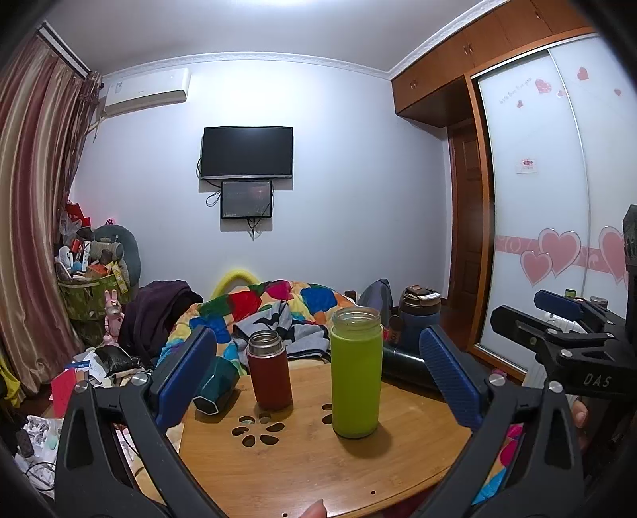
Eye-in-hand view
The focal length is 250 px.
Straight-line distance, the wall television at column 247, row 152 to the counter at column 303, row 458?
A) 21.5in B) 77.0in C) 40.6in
B
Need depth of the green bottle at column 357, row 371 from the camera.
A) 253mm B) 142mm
A
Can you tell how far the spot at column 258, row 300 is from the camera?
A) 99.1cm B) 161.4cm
A
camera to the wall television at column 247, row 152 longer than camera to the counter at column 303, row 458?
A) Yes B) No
A
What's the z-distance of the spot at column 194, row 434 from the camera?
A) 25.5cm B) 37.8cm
A
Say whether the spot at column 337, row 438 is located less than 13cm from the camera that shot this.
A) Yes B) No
B
